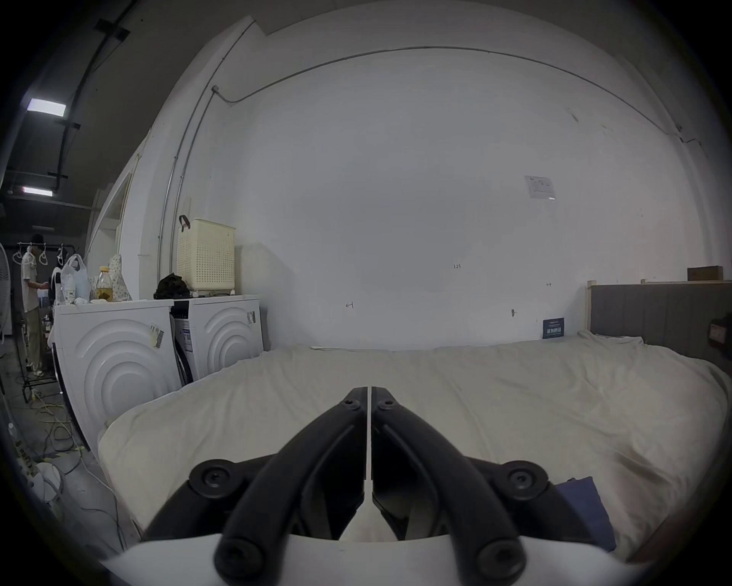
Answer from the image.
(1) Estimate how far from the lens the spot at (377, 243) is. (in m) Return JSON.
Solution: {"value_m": 1.27}
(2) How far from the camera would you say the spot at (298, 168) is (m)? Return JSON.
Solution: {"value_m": 1.39}
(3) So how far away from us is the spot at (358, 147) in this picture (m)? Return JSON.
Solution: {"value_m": 1.28}
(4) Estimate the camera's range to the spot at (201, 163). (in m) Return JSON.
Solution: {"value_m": 1.48}
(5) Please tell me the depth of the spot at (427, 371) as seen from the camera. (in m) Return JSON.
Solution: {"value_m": 0.79}
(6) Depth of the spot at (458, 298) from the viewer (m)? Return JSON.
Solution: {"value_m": 1.16}
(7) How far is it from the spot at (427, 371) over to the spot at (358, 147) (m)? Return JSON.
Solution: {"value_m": 1.43}
